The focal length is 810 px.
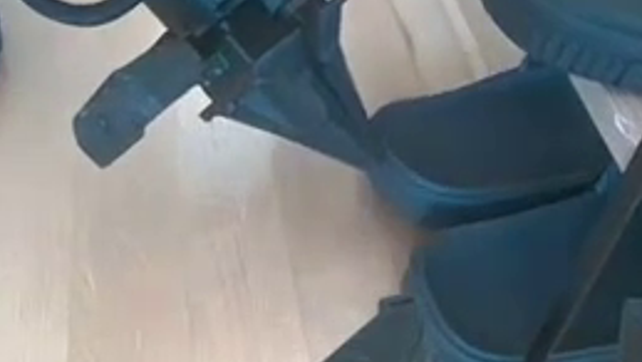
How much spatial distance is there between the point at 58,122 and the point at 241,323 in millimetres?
147

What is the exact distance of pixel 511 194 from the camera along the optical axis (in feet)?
1.257

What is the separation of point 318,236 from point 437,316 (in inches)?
3.10

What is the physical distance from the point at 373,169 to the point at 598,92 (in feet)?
0.500

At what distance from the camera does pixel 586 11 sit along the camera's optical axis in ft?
0.759

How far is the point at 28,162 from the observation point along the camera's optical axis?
39.7 centimetres

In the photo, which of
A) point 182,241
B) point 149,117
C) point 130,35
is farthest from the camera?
point 130,35

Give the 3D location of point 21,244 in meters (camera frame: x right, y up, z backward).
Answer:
(-0.125, -0.027, -0.363)

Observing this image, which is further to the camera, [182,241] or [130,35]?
[130,35]

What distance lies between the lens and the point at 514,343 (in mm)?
323

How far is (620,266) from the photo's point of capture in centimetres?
35.9

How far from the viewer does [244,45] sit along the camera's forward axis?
344mm

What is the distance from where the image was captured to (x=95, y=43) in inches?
18.32

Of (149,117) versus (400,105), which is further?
(400,105)

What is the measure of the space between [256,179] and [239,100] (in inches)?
2.45

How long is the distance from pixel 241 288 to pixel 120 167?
90 millimetres

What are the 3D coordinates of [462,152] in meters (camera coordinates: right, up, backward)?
(0.071, 0.014, -0.397)

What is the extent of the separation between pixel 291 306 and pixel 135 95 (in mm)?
111

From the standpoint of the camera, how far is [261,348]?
339mm

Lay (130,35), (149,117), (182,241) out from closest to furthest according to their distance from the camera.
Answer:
(149,117) < (182,241) < (130,35)

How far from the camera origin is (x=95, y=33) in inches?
18.54

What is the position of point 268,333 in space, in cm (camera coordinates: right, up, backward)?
(-2.1, -6.4, -34.5)
